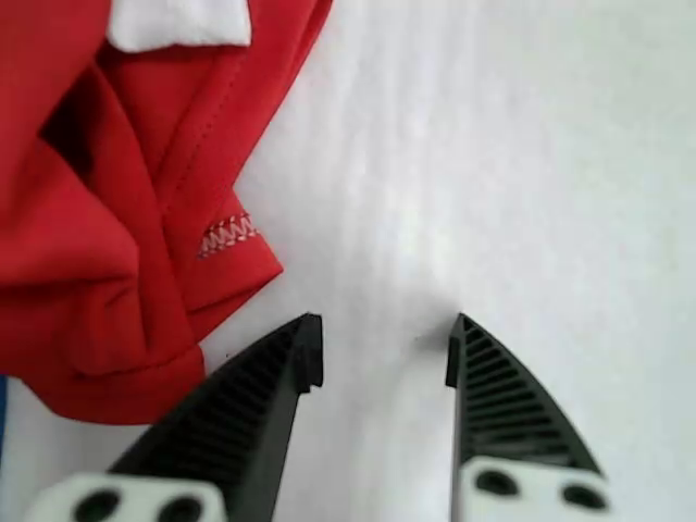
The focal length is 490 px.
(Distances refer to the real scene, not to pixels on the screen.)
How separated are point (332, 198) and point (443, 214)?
0.028 m

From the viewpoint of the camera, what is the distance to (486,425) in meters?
0.085

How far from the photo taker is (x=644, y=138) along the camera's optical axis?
4.34 inches

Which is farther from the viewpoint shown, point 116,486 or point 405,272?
point 405,272

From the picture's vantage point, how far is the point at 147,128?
0.113 m

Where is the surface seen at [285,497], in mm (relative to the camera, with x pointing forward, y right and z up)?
(138, -17, -66)

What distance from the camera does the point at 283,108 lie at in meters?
0.124

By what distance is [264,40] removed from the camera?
0.110 metres

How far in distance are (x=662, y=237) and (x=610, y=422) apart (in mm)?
46

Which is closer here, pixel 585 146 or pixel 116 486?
pixel 116 486

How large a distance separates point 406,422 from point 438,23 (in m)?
0.099

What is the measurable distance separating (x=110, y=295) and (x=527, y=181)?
98mm

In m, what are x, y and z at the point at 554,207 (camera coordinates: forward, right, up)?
(0.116, 0.048, 0.013)

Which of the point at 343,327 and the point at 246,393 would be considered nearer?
the point at 246,393

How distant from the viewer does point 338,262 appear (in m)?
0.127

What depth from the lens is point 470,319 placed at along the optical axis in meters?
0.116

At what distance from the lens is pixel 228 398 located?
0.094 m
